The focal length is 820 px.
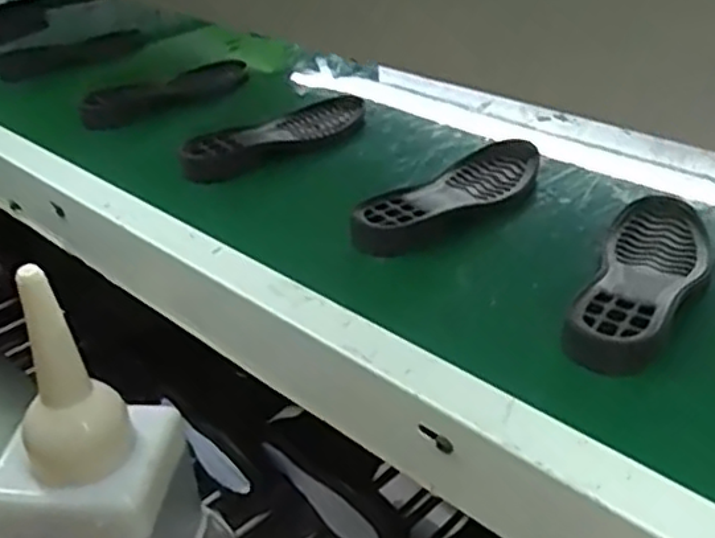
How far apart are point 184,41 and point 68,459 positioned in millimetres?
1042

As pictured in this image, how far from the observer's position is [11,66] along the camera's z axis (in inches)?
44.23

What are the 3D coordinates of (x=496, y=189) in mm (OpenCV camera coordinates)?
(128, -73, 755)

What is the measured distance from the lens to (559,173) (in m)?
0.786

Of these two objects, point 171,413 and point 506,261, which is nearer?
point 506,261

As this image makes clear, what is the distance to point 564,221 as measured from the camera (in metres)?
0.709

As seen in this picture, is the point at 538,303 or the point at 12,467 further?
the point at 12,467

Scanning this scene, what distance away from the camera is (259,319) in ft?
2.851

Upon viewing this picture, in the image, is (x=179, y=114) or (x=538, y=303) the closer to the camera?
(x=538, y=303)

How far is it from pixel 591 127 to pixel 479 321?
3.224 feet

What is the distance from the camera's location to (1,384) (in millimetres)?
1418

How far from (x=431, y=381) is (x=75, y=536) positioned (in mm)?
358

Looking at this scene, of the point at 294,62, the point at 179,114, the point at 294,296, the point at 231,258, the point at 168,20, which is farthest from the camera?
the point at 294,62

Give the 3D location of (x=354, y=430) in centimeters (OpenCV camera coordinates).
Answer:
(-0.2, 11.7, 59.2)

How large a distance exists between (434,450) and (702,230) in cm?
30.9

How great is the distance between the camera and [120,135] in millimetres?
1031

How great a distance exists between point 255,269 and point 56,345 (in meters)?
0.171

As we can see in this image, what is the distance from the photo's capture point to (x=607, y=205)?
73.7cm

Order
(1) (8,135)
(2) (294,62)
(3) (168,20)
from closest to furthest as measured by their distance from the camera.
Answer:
1. (1) (8,135)
2. (3) (168,20)
3. (2) (294,62)

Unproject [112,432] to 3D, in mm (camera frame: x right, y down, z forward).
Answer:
(-214, 143, 715)

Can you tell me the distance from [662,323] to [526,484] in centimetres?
15.4

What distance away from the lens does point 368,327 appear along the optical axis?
0.583 m

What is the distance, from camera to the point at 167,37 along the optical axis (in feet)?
4.929
